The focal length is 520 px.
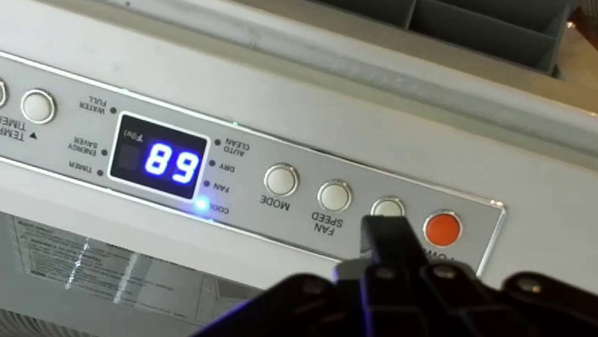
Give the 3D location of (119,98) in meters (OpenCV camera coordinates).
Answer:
(-0.080, -0.031, 0.233)

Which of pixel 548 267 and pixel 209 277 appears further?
pixel 209 277

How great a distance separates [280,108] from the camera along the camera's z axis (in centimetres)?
23.2

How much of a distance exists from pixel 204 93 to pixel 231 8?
3.9 cm

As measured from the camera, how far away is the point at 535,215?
23.8cm

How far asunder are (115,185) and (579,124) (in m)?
0.21

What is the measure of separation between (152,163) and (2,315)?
453mm

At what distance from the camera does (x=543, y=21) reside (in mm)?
291

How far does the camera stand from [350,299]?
0.412ft

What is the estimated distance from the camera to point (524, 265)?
24.3 centimetres

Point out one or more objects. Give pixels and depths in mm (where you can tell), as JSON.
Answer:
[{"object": "lit blue display", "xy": [160, 156], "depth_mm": 238}, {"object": "red-orange power button", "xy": [443, 229], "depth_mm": 240}, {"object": "white button", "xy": [388, 207]}]

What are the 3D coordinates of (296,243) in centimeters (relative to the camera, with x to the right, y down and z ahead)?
(-0.1, 3.6, 24.4)

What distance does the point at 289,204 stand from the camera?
240 millimetres

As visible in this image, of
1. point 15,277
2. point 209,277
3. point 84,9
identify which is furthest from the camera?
point 15,277

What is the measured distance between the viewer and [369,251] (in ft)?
0.50

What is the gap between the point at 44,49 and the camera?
230 mm

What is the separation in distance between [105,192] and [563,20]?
253mm

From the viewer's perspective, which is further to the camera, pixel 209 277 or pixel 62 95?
pixel 209 277
